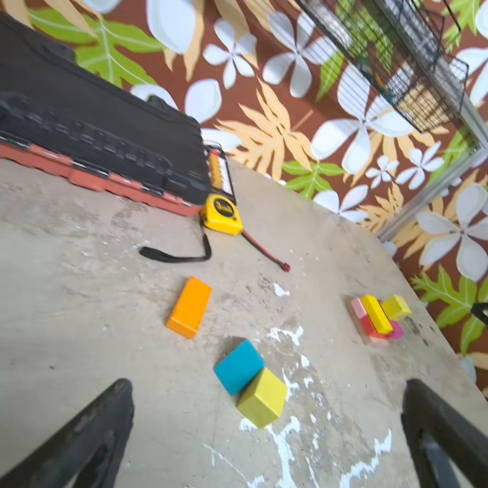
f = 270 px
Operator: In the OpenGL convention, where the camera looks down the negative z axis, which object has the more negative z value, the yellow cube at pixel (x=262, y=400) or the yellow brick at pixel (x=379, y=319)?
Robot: The yellow brick
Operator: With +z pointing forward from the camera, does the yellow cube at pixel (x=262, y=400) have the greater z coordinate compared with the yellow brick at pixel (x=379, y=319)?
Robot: No
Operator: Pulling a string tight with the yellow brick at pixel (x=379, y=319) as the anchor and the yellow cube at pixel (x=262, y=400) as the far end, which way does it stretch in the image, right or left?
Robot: Left
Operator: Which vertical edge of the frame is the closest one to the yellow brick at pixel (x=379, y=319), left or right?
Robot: Right
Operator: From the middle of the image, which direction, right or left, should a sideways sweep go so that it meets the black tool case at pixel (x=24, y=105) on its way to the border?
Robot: Left
